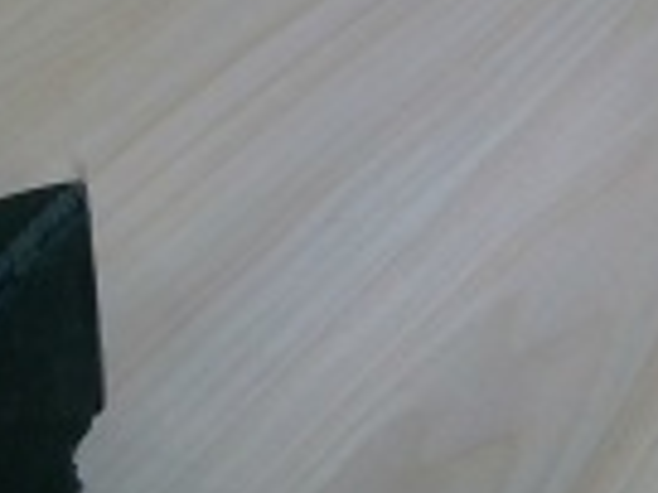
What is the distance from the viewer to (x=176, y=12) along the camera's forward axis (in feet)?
1.075

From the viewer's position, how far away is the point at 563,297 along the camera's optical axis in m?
0.270

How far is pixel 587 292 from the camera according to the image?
0.270 m

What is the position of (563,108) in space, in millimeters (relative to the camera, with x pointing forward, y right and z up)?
(300, 69, 40)

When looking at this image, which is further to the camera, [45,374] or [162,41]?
[162,41]

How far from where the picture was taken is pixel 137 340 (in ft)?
0.892

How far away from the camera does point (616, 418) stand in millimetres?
253

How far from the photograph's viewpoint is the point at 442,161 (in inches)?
11.54

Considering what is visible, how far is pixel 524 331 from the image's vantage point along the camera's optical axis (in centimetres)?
26.6

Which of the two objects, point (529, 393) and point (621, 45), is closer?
point (529, 393)

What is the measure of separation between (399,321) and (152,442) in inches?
2.63

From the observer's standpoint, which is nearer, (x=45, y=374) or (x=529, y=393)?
(x=45, y=374)

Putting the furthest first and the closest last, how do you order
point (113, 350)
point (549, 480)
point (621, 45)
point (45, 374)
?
1. point (621, 45)
2. point (113, 350)
3. point (549, 480)
4. point (45, 374)

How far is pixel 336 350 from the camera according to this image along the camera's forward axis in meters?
0.267

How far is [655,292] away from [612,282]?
0.038 feet

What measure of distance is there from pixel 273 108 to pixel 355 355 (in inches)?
3.20

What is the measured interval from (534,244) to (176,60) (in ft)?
0.398

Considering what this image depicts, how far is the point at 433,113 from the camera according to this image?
30.2 cm

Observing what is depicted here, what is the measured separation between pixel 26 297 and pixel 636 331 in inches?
8.17

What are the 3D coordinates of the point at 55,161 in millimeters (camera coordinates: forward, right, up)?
(301, -76, 24)

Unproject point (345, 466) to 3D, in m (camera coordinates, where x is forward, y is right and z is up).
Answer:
(0.252, 0.005, -0.052)

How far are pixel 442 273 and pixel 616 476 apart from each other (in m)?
0.067

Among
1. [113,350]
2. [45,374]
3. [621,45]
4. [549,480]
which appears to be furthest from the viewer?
[621,45]
